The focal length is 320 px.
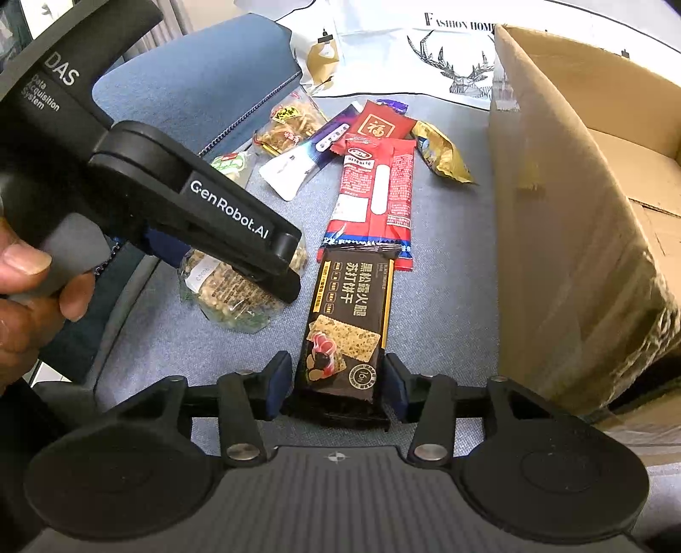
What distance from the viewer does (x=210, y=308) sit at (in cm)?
18.8

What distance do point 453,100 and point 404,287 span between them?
30.6cm

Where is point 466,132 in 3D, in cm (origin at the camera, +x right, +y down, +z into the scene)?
(14.4, -17.2, 30.6)

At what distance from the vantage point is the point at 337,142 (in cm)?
27.9

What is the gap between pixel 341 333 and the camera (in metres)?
0.168

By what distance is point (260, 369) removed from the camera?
0.183 m

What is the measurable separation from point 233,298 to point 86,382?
0.539 ft

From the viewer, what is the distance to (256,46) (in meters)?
0.338

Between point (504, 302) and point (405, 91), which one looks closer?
point (504, 302)

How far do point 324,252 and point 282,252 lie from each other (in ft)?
0.189

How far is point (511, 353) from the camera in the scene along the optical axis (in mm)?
150

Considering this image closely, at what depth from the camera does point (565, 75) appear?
21.1cm

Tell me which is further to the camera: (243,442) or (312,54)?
(312,54)

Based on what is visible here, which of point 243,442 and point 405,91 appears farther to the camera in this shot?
point 405,91

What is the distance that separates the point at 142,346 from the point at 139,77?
0.857 feet

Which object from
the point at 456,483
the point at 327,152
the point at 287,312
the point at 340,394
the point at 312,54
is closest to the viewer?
the point at 456,483

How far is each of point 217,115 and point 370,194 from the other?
21.7cm

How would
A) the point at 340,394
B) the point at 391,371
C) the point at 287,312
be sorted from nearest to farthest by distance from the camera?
the point at 391,371
the point at 340,394
the point at 287,312

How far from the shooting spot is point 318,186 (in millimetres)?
281

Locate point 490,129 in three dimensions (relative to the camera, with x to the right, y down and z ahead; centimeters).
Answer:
(16.0, -16.5, 27.8)

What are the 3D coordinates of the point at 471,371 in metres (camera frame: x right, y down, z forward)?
(0.076, 0.049, 0.165)

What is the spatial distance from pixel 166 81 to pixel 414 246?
0.291 meters

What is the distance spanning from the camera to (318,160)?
0.288 meters
